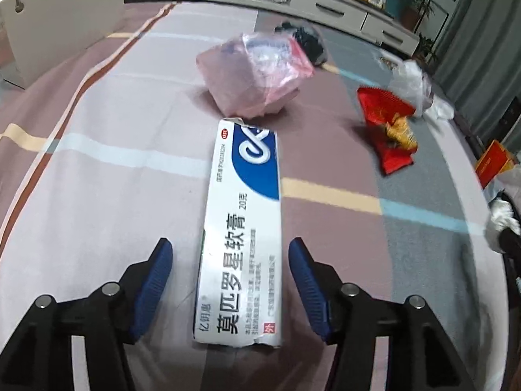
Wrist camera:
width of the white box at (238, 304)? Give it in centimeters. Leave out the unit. 4.4
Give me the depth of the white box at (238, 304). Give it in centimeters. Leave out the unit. 11.1
